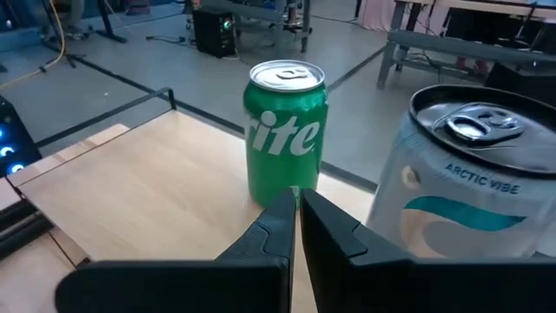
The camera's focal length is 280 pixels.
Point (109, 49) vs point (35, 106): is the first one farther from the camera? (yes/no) Yes
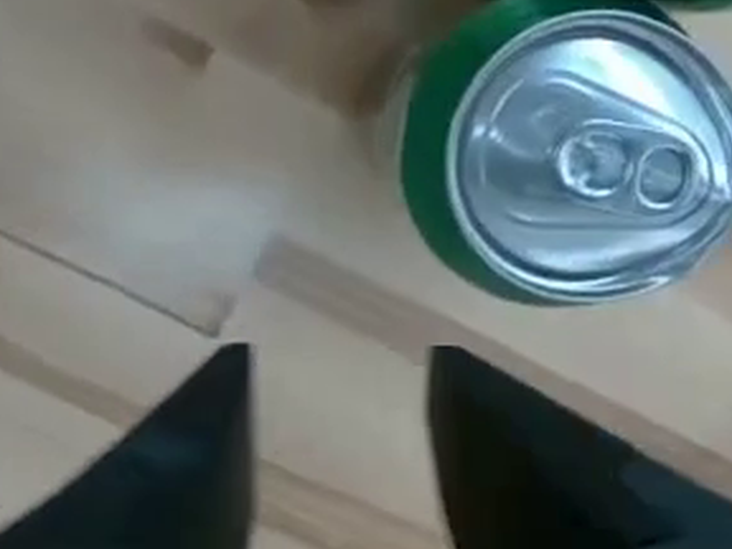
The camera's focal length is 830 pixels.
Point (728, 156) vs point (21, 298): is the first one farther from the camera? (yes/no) No
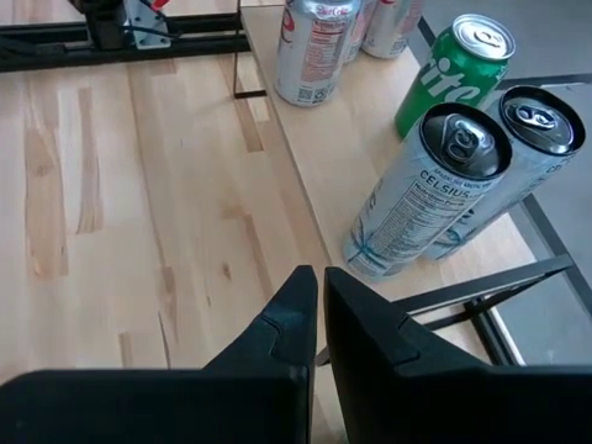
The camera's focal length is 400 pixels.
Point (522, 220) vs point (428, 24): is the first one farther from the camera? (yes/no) No
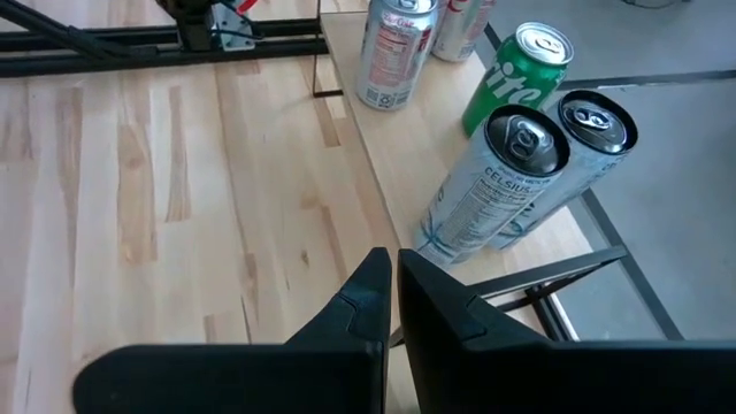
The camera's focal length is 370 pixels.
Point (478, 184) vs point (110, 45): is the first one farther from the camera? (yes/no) No
